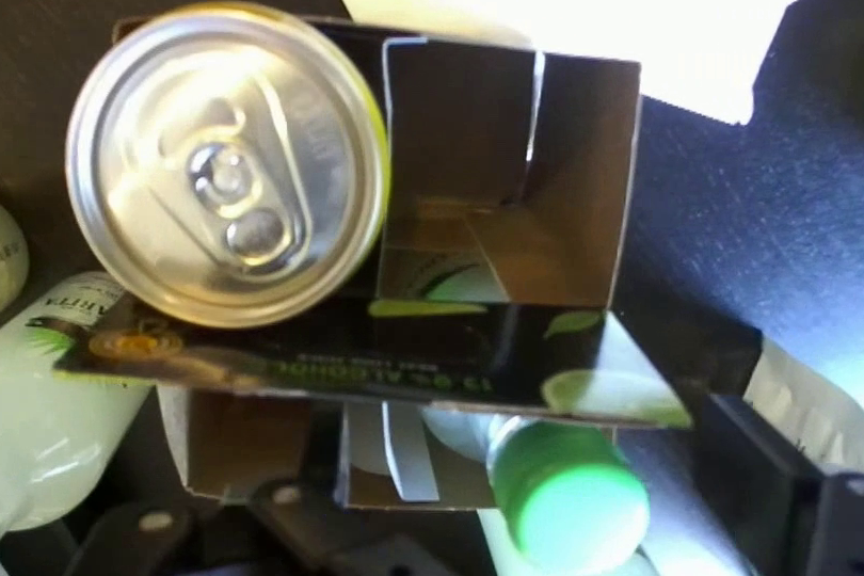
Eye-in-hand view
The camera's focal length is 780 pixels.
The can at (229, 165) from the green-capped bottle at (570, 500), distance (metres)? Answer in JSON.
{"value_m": 0.085}
